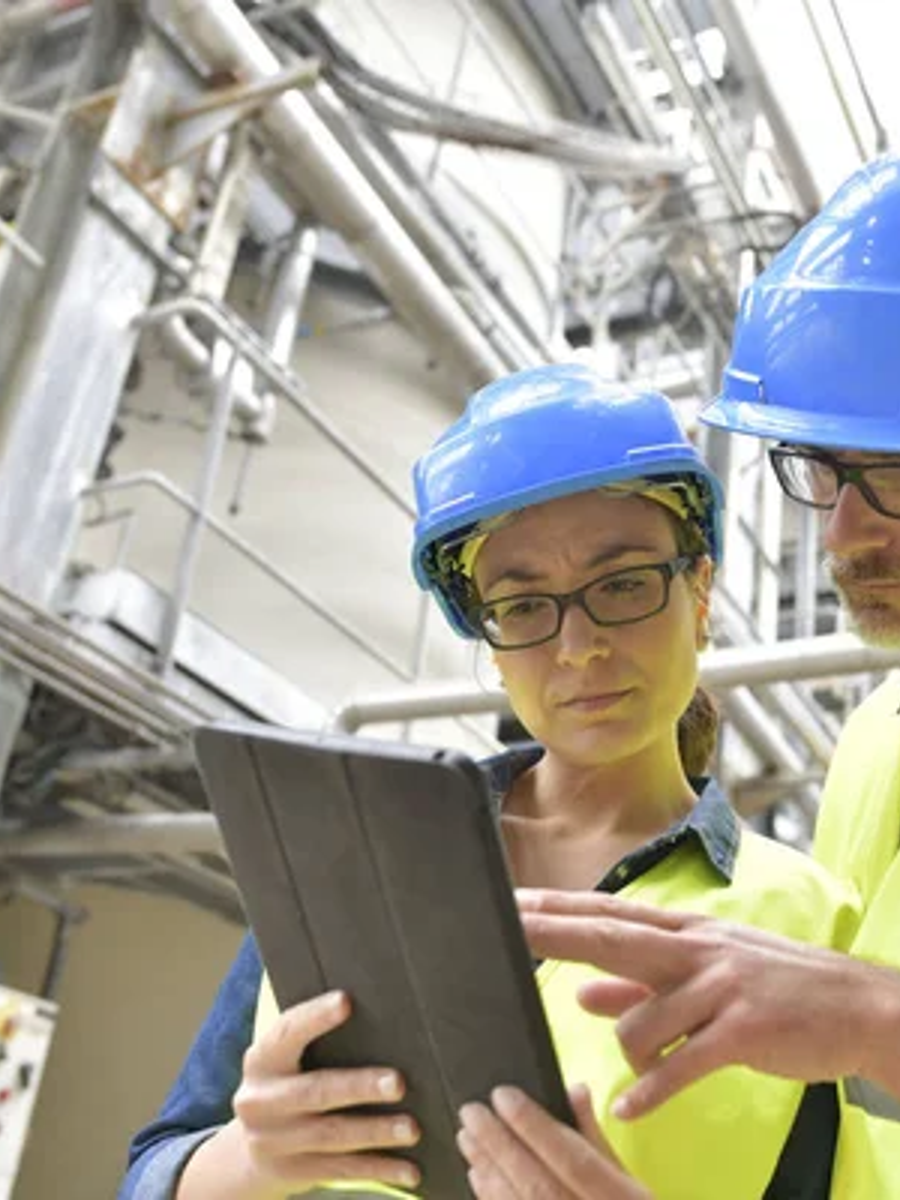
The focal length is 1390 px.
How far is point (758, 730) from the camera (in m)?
4.855
